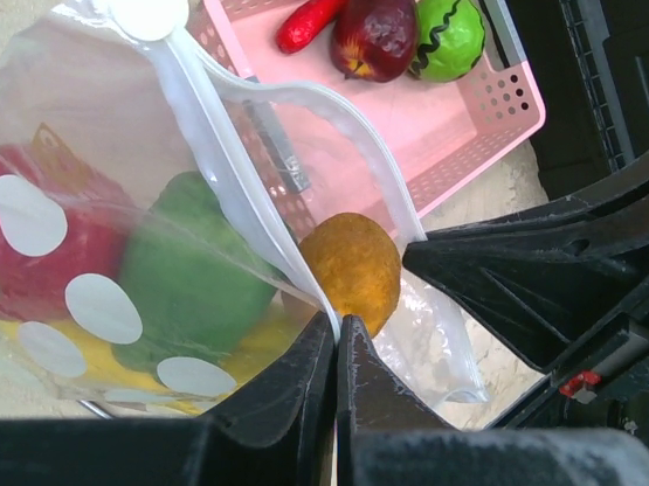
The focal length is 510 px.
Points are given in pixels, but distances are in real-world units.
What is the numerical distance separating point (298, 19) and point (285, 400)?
0.388 m

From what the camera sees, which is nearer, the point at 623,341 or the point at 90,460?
the point at 90,460

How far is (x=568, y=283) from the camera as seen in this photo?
18.8cm

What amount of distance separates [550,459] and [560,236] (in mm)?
173

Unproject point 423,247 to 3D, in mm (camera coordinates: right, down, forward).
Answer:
(44, 2, 219)

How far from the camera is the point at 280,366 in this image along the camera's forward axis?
10.0 cm

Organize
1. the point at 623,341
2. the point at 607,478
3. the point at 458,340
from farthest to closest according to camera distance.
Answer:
the point at 458,340, the point at 623,341, the point at 607,478

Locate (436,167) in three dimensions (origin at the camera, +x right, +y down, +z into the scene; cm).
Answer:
(11.5, -7.7, 50.6)

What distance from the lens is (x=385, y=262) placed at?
198 millimetres

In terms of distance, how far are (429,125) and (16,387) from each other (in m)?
0.414

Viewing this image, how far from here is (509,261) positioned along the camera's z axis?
0.198 m

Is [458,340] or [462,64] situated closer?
[458,340]

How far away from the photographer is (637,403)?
0.518 metres

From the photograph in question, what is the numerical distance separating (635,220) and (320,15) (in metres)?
0.334

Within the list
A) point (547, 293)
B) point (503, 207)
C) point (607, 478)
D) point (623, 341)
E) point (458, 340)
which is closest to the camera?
point (607, 478)

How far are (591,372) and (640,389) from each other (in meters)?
0.018

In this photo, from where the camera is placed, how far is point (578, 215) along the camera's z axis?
191mm

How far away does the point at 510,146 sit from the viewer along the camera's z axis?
1.567ft

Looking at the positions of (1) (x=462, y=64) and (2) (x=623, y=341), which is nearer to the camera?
(2) (x=623, y=341)

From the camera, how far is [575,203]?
0.641ft

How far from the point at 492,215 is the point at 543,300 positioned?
1.260 feet

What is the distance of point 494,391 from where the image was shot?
1.801 ft

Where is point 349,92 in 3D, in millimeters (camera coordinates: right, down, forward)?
(24, -139, 465)
